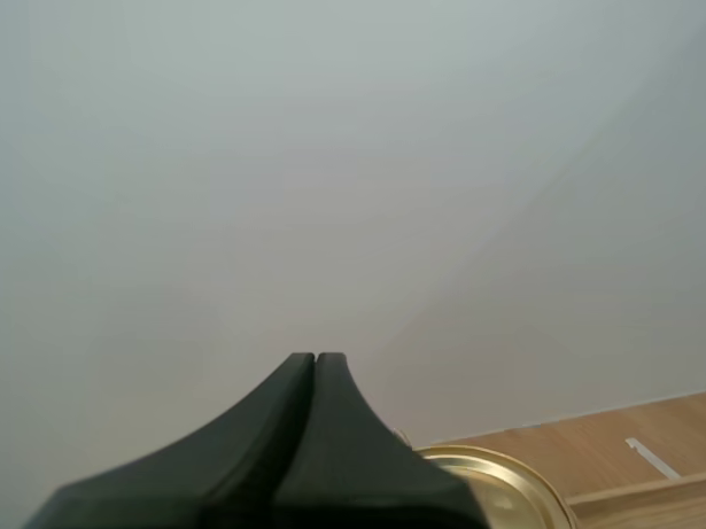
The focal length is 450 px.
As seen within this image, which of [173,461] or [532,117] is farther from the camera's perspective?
[532,117]

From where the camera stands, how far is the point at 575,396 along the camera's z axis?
0.523 metres

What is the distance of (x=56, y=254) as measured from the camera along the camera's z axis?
458mm

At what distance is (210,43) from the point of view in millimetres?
419

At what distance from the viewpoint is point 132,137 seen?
0.436 m

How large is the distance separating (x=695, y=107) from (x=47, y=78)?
0.653 meters

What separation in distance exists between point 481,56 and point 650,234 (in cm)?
27.5

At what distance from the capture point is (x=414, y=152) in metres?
0.455

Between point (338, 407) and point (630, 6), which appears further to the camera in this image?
point (630, 6)

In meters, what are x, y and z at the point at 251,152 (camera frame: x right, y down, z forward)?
(-0.100, -0.112, 0.445)

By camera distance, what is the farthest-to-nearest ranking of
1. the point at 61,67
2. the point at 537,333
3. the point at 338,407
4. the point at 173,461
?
the point at 537,333
the point at 61,67
the point at 338,407
the point at 173,461

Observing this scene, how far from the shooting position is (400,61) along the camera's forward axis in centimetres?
43.3

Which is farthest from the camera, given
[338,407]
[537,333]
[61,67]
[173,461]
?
[537,333]

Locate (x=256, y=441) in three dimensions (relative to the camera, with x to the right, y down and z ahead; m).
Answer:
(-0.015, 0.028, 0.070)

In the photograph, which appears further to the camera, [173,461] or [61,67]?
[61,67]

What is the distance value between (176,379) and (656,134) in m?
0.583

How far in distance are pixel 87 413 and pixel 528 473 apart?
45.3 centimetres

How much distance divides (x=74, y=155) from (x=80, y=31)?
0.372ft

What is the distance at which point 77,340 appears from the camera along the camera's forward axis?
477mm

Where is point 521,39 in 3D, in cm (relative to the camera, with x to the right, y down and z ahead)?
(16.8, -22.5, 43.6)

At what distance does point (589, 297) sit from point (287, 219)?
349 mm

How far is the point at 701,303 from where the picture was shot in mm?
510

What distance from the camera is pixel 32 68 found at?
41.8 centimetres
